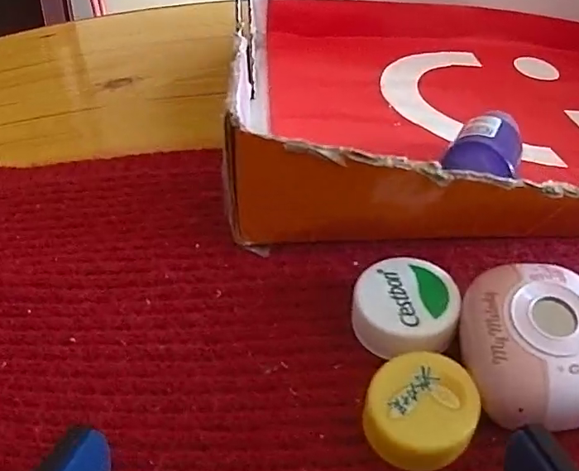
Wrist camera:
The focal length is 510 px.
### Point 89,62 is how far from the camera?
32 centimeters

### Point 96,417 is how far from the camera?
13 centimeters

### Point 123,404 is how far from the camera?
13 centimeters

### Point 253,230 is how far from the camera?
17 centimeters

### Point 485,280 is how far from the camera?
14 centimeters

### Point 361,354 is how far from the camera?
14 centimeters

